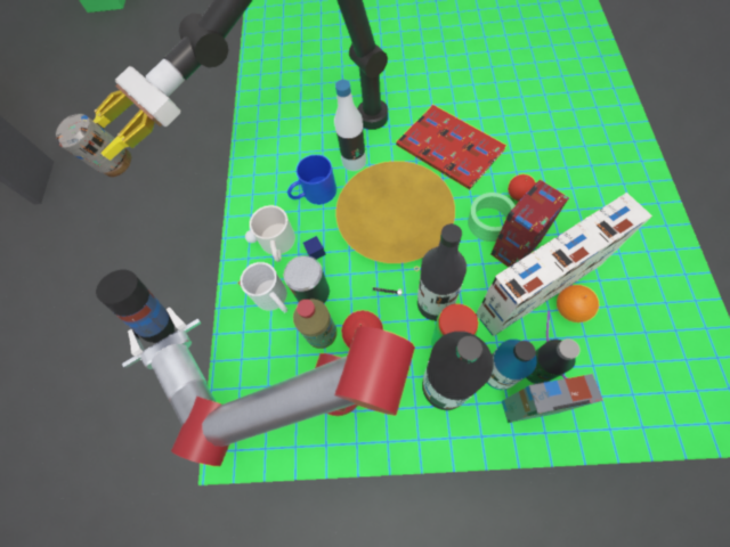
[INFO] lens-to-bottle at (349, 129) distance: 89.8 centimetres.
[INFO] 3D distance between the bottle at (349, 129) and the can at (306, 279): 34.0 centimetres.
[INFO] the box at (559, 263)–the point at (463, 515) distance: 107.0 centimetres.
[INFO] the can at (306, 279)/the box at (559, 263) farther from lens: The can.
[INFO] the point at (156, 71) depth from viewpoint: 70.6 centimetres.
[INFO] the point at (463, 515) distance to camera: 138.6 centimetres.
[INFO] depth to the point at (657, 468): 139.8 centimetres.
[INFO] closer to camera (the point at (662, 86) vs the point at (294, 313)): The point at (294, 313).
